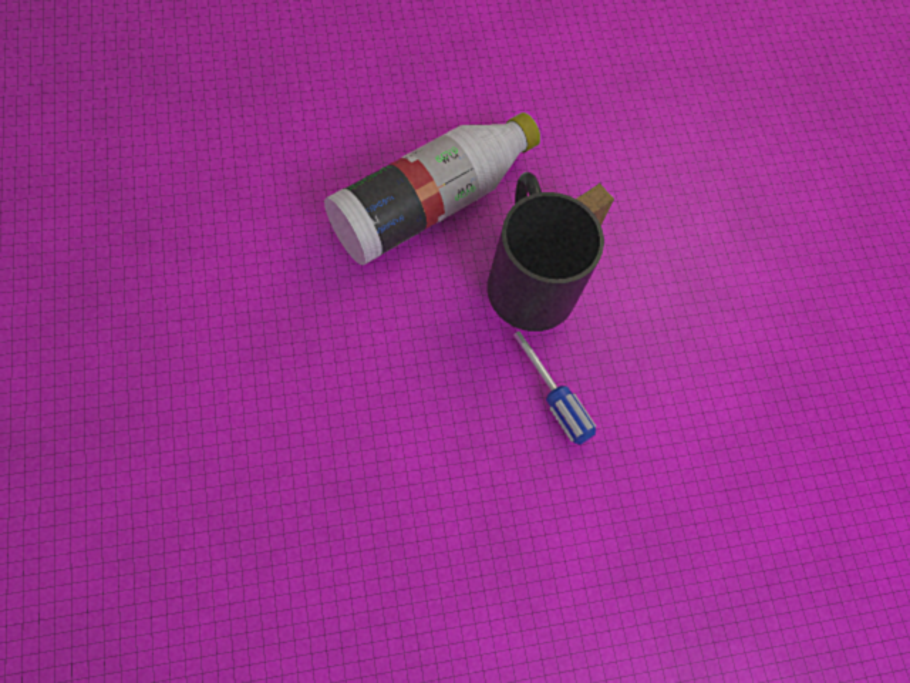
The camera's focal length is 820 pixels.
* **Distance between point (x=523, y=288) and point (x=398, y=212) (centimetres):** 11
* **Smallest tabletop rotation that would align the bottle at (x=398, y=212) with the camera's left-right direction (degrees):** 35
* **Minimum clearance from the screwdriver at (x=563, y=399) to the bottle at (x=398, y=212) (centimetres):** 11
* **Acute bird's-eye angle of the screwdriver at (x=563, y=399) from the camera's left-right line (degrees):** 59
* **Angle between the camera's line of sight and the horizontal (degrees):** 68
